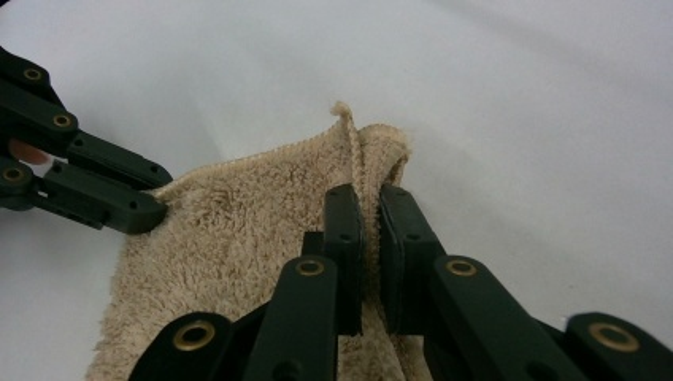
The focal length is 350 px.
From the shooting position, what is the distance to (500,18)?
161mm

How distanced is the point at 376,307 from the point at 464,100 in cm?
10.0

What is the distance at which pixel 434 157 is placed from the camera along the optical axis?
139 millimetres

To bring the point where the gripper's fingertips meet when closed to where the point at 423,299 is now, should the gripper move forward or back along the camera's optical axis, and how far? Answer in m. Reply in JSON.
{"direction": "back", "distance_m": 0.037}

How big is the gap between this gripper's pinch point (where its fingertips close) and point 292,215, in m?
0.024

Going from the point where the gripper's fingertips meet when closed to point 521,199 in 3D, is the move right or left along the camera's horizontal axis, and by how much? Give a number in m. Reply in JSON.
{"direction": "right", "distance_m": 0.058}

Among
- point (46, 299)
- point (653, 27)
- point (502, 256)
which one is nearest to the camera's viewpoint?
point (502, 256)

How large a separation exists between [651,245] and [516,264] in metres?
0.039

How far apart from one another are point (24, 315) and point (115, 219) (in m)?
0.081

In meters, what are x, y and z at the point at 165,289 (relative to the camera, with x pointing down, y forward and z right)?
(0.035, 0.121, -0.060)

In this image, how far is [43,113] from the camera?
13.0 centimetres

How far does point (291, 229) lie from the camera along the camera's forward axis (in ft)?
0.381

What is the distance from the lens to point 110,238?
16.9 cm

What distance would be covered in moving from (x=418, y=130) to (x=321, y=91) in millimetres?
55

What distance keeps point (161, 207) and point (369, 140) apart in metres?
0.088

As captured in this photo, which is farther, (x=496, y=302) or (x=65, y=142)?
(x=65, y=142)

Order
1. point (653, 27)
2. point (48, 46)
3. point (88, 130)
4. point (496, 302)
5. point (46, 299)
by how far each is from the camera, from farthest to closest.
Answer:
point (48, 46)
point (88, 130)
point (46, 299)
point (653, 27)
point (496, 302)

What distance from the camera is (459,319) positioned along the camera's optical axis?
5.5 centimetres

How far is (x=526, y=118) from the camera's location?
136 millimetres

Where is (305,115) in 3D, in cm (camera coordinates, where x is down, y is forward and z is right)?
(-3.7, 16.8, -1.5)

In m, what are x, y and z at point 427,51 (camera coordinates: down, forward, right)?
(-0.066, 0.164, 0.044)

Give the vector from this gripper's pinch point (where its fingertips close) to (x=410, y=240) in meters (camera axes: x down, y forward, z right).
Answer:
(0.004, -0.039, 0.007)

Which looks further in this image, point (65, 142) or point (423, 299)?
point (65, 142)

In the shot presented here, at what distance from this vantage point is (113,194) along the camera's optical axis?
0.133 m

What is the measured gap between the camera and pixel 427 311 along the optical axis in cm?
7.3

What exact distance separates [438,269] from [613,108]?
0.374 feet
